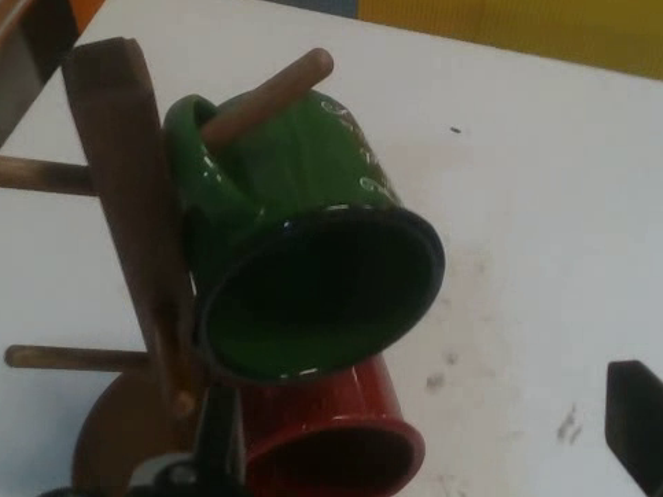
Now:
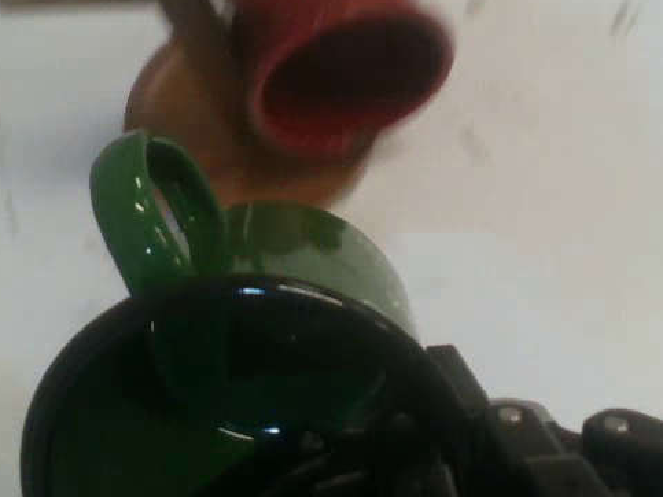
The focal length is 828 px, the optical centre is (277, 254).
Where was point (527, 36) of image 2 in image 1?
[478, 426]
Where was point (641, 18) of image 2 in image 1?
[582, 432]
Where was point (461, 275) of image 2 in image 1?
out of view
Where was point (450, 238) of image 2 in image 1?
out of view
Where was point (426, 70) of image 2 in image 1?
[392, 466]
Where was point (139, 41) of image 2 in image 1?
hidden
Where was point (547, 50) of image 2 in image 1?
[495, 444]
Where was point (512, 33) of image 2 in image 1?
[465, 420]
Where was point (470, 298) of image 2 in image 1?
out of view
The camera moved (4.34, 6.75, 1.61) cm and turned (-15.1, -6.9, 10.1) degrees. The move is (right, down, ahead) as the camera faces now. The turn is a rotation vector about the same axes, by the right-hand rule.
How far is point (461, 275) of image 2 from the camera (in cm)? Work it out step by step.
Match in image 1: out of view, so can't triangulate
Depth by eye ~ 43.4 cm
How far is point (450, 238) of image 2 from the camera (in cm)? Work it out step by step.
Match in image 1: out of view, so can't triangulate
Depth by eye ~ 44.2 cm
